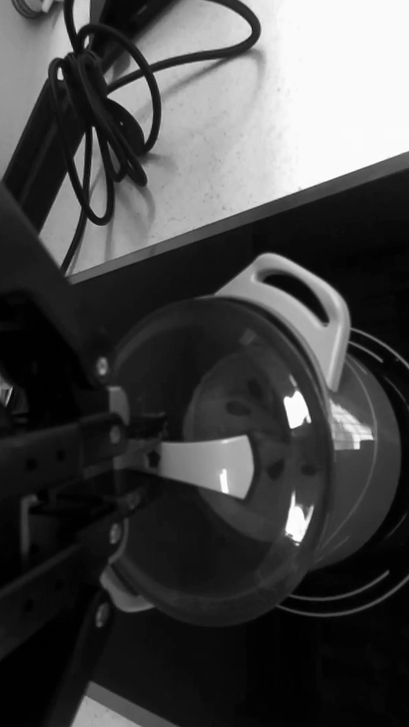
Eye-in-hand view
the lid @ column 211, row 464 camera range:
15.3 centimetres
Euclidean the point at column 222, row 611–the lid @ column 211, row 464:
5.0 centimetres
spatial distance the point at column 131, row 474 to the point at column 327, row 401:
6.6 centimetres
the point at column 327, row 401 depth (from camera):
14.7 centimetres
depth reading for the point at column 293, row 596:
23.2 centimetres
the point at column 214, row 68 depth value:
36.3 centimetres
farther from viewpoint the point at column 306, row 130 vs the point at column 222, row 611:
the point at column 306, row 130
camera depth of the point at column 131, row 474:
15.7 centimetres
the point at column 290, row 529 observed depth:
14.8 centimetres
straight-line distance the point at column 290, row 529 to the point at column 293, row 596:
10.5 centimetres
